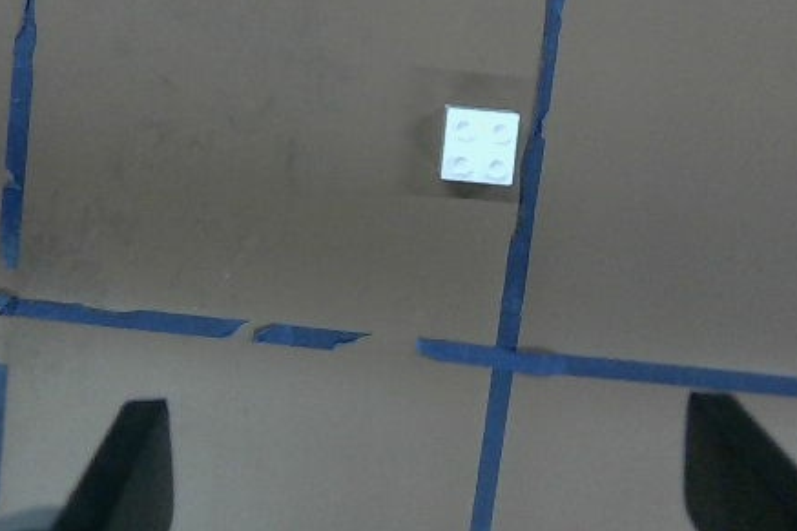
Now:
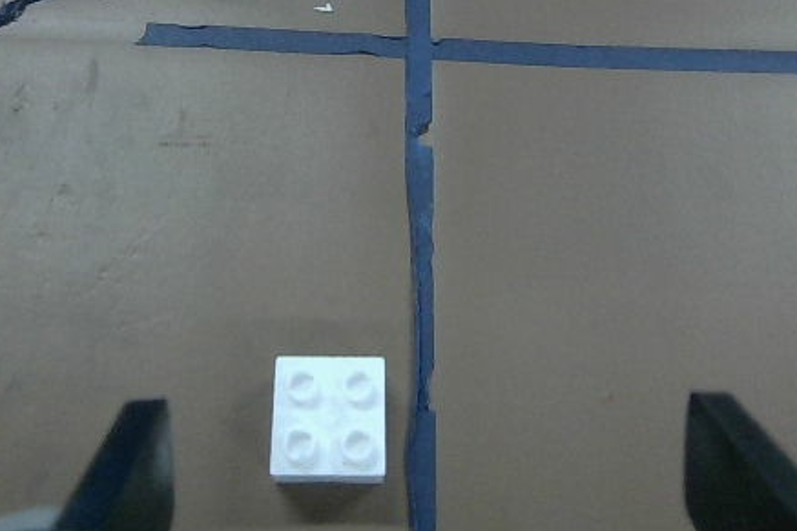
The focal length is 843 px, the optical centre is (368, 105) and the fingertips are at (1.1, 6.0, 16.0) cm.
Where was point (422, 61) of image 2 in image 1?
out of view
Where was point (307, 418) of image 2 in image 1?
[466, 148]
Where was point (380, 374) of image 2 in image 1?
[514, 126]
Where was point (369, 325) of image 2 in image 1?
[508, 79]
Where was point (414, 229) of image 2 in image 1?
[549, 10]
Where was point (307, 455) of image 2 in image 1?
[464, 170]
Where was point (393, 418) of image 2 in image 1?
[518, 148]
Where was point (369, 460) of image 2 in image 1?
[502, 177]
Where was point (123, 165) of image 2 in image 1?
out of view
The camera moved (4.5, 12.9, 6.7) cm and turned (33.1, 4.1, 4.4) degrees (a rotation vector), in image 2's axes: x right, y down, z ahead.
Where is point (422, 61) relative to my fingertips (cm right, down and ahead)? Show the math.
Match in image 1: out of view, so can't triangulate
Estimated depth ≈ 32.0 cm
Right of the camera = (x − centre x) × depth / focal length = (422 − 368) × 32.0 / 843 = 2.0 cm
Down from the camera = (y − centre y) × depth / focal length = (61 − 105) × 32.0 / 843 = -1.7 cm
From the fingertips = (right, down, depth) − fingertips = (2.0, -1.7, 32.0) − (1.1, 6.0, 16.0) = (0.9, -7.7, 16.0) cm
Between the fingers? no
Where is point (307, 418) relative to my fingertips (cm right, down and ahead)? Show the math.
Match in image 1: (466, 148)
Lens distortion: small
Corrected for the turn = (466, 148) rotated by (-33.1, -4.1, -4.4) degrees = (445, 707)
Shift in y = 707 − 418 = 289 px
Pixels from centre = 707 − 105 = 602 px
Depth = (focal length × move down − pixels from centre × move ahead) / shift = (843 × 12.9 − 602 × 6.7) / 289 = (10874.7 − 4033.4) / 289 = 6841.3 / 289 = 23.7 cm
Right of the camera = (x − centre x) × depth / focal length = (307 − 368) × 23.7 / 843 = -1.7 cm
Down from the camera = (y − centre y) × depth / focal length = (418 − 105) × 23.7 / 843 = 8.8 cm
From the fingertips = (right, down, depth) − fingertips = (-1.7, 8.8, 23.7) − (1.1, 6.0, 16.0) = (-2.8, 2.8, 7.7) cm
Between the fingers? no
